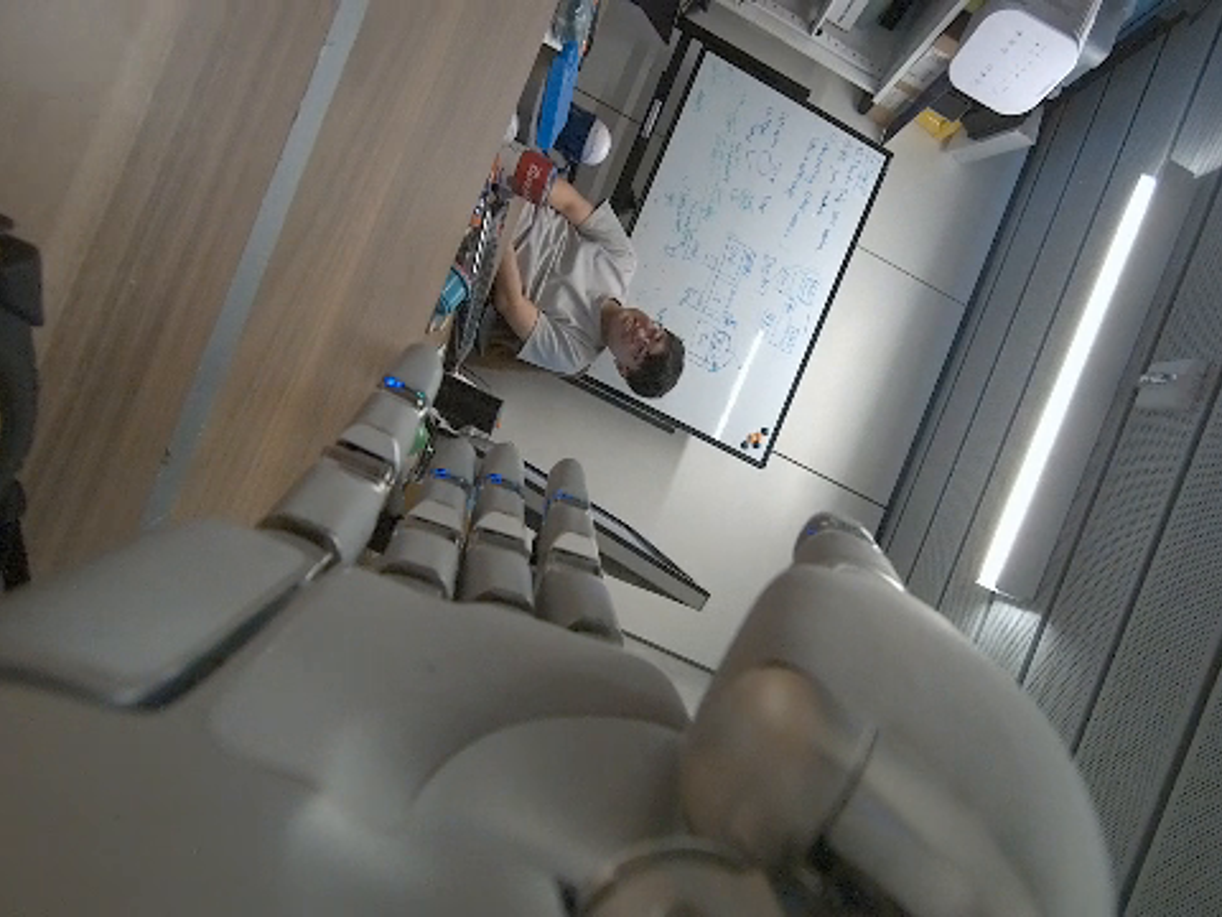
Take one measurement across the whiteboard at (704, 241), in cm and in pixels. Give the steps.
Real size ≈ 76.9 cm
Endpoints: (627, 210), (834, 294)
Size in pixels = √((834 - 627)² + (294 - 210)²) = 223 px
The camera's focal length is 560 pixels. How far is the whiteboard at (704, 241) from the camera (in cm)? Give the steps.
Distance = focal length × real size / size in pixels = 560 × 76.9 / 223 = 193.1 cm
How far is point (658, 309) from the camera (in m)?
1.93
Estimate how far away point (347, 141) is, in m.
0.27
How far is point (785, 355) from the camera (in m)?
1.96
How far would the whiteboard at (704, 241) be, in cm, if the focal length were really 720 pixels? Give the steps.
Distance = focal length × real size / size in pixels = 720 × 76.9 / 223 = 248.3 cm
